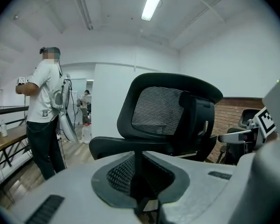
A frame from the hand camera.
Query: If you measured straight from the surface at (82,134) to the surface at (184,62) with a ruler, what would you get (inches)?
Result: 143.5
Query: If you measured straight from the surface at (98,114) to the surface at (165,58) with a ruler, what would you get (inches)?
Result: 99.7
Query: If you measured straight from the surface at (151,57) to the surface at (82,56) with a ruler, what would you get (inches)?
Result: 74.8
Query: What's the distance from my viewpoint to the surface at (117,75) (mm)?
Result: 1753
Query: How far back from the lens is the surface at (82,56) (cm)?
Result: 142.2
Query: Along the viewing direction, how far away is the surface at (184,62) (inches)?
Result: 75.3
